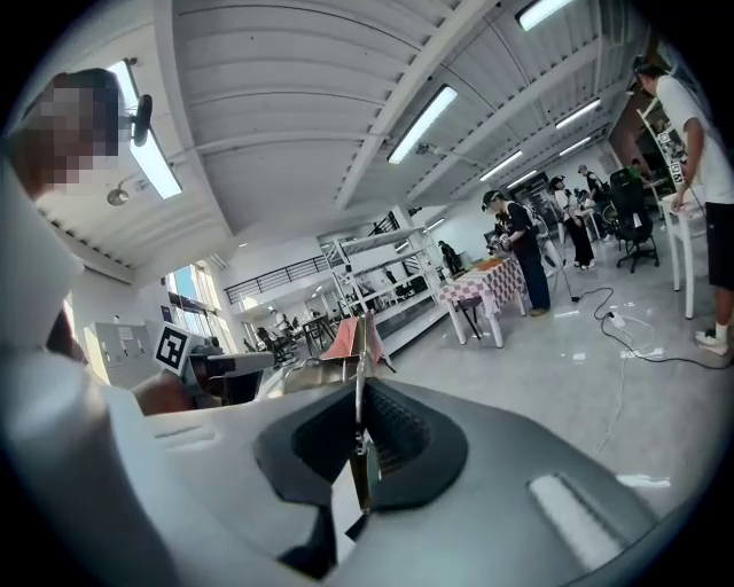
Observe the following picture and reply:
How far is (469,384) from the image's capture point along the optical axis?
49.75 inches

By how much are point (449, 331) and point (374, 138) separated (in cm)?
286.9

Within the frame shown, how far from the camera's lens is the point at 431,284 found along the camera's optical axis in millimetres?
3588

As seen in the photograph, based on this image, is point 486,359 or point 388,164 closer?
point 486,359

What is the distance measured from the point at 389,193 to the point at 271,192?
8.172 ft

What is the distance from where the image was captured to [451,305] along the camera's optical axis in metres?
1.907

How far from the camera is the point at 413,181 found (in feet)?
10.898

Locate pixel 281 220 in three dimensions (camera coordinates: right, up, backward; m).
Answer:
(-1.410, 1.206, -2.584)

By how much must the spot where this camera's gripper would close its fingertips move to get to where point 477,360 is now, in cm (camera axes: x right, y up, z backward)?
(113.4, -63.2, -140.3)

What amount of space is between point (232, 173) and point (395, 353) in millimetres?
3290

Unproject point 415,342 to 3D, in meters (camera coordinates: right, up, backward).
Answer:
(0.825, -0.824, -2.771)

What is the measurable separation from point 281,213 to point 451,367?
328.7 centimetres

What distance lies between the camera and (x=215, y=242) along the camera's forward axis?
79.72 inches

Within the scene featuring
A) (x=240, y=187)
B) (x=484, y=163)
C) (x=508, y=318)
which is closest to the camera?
(x=240, y=187)

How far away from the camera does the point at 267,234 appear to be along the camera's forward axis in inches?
98.45

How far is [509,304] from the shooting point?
7.267 ft

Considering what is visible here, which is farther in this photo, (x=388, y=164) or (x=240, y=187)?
(x=388, y=164)

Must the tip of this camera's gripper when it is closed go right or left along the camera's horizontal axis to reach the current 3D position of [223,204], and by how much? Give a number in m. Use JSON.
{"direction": "left", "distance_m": 1.855}

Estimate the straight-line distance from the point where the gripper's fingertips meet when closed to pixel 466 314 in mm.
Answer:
2161

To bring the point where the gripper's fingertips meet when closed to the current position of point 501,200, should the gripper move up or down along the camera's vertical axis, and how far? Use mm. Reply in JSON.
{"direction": "up", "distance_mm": 1059}

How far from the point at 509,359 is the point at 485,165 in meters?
4.532

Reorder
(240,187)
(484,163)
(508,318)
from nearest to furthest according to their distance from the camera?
(240,187)
(508,318)
(484,163)

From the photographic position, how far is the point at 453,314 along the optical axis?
1916mm

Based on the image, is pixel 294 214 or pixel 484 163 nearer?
pixel 294 214

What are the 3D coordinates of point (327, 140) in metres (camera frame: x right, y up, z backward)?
(-0.452, 1.777, -1.597)

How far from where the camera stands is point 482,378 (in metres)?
1.243

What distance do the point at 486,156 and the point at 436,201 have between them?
1733mm
